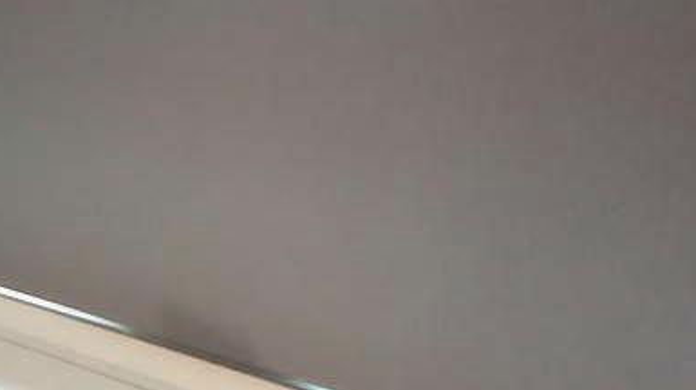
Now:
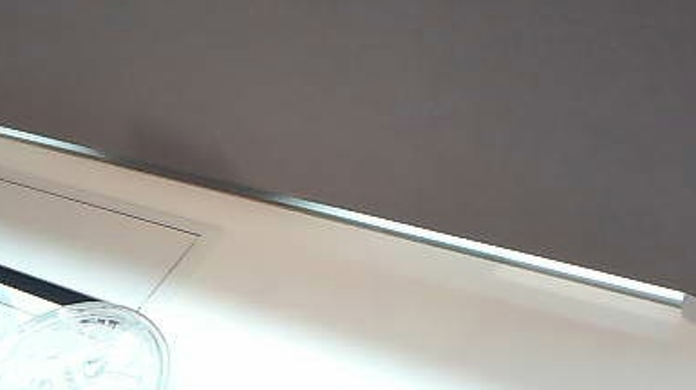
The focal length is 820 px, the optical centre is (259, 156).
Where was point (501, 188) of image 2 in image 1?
out of view
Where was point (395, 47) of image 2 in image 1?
[410, 258]
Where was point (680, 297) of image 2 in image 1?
out of view
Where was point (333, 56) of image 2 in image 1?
[354, 261]
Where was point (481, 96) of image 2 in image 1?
[487, 307]
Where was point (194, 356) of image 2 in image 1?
out of view
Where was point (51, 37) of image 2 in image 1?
[96, 223]
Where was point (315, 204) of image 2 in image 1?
out of view
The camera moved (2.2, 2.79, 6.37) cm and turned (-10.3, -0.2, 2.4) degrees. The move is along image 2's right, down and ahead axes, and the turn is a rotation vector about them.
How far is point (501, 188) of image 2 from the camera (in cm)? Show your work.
Match in image 1: out of view, so can't triangulate
Depth ~ 48.7 cm
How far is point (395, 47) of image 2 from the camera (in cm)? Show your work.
Match in image 1: (410, 258)
Lens distortion: small
Corrected for the turn = (410, 258) rotated by (10.3, 0.2, -2.4) degrees = (413, 104)
Disparity in y = 104 - 47 = 57 px
Pixels from centre = 104 - 156 = -52 px
Depth = (focal length * move down - pixels from centre * move ahead) / disparity = (820 * 2.79 - (-52) * 6.37) / 57 = (2287.8 - (-331.24)) / 57 = 2619.04 / 57 = 45.9 cm
